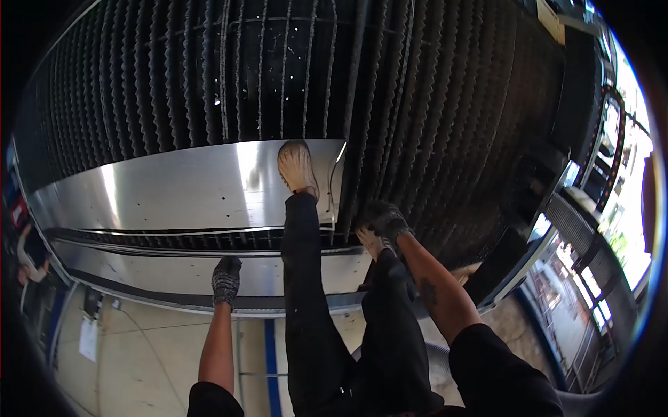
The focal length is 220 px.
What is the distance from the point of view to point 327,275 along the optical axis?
1.308 metres

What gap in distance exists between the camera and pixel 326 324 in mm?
447

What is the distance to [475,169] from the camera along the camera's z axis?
1023 mm

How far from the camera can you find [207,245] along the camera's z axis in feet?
3.296

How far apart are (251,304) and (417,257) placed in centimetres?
154.9

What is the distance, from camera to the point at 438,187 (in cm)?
103.0

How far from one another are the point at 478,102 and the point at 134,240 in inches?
80.45

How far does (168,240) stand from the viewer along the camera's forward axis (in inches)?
37.30

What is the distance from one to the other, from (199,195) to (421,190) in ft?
3.451

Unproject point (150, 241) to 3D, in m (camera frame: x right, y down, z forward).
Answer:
(-1.069, 0.210, 0.915)

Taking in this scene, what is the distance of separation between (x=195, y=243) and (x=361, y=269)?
38.38 inches

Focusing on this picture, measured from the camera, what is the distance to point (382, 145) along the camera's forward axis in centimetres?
84.8

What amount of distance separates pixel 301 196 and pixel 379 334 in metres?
0.513

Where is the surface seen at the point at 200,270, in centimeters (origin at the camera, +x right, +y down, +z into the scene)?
(-75.9, 37.7, 103.1)

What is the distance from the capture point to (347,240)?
45.11 inches

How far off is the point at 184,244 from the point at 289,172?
789 millimetres

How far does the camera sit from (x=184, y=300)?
1.327 m

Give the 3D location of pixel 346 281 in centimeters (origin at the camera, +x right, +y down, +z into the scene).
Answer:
(9.2, 49.0, 132.3)
